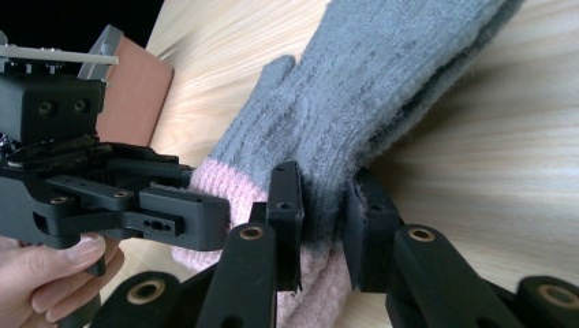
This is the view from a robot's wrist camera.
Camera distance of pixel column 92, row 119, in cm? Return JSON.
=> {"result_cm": 17.9}
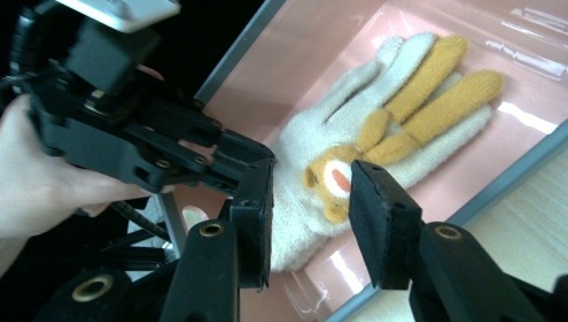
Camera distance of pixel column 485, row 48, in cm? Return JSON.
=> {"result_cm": 19.5}
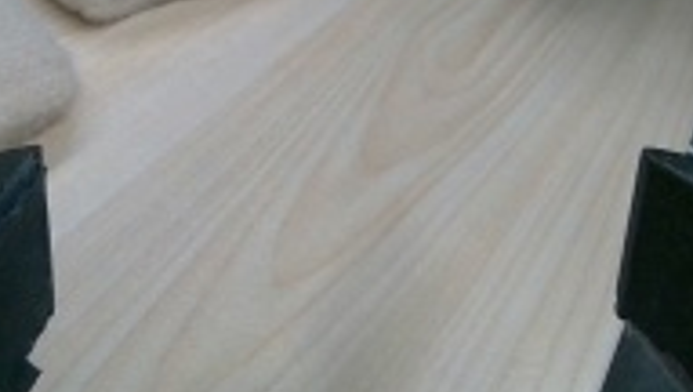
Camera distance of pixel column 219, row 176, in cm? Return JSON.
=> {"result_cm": 17.6}
